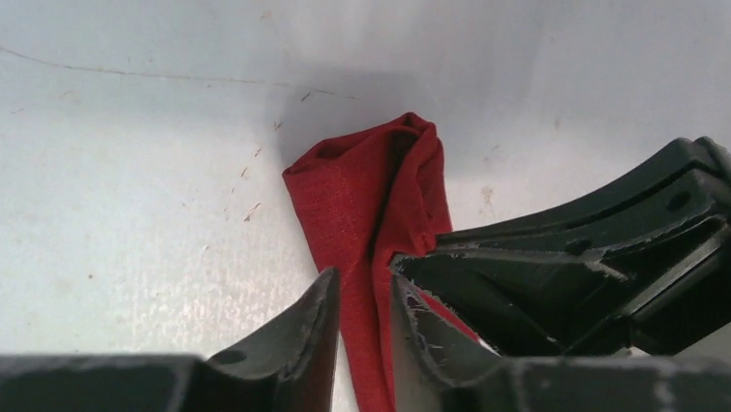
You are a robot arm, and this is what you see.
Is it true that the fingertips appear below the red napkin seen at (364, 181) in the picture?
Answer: yes
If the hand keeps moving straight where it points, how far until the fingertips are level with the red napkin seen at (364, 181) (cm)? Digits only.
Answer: 5.5
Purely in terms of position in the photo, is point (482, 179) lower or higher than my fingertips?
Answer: higher
